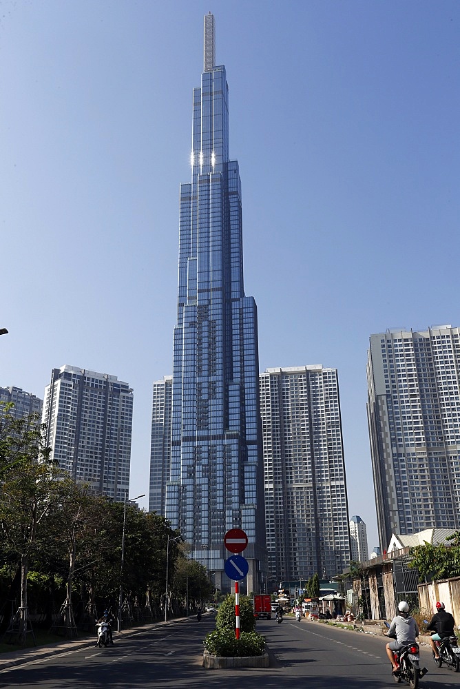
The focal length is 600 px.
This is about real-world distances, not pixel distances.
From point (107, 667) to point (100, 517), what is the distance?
73.5 ft

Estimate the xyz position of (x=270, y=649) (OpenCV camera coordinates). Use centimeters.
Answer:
(165, 1228, 2436)

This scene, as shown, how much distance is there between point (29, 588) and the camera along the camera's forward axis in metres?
37.5

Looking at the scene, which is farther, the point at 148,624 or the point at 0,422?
the point at 148,624

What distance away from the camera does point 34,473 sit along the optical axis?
30281 mm

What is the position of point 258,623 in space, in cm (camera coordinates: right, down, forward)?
(290, 2838, 6144)

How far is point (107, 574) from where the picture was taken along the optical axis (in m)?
41.9

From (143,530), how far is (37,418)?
2320 cm

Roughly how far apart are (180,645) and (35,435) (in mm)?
11916

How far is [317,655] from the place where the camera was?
68.0ft

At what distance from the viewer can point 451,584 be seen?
23531 millimetres

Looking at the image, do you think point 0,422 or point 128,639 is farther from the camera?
point 128,639

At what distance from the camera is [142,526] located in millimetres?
51031

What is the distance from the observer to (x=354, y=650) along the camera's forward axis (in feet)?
73.6

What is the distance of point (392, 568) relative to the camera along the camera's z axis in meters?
37.4

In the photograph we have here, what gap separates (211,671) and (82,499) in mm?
21270

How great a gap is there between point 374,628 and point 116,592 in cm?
2140

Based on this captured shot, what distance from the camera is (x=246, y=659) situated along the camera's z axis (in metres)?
16.7

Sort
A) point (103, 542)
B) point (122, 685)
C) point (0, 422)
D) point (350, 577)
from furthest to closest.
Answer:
point (350, 577), point (103, 542), point (0, 422), point (122, 685)

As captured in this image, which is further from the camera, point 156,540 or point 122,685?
point 156,540

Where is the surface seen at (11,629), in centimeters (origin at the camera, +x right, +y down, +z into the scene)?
(-1028, 1339, 2842)

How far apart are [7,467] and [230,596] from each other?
9103 millimetres

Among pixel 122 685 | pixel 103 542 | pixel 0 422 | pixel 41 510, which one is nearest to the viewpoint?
pixel 122 685
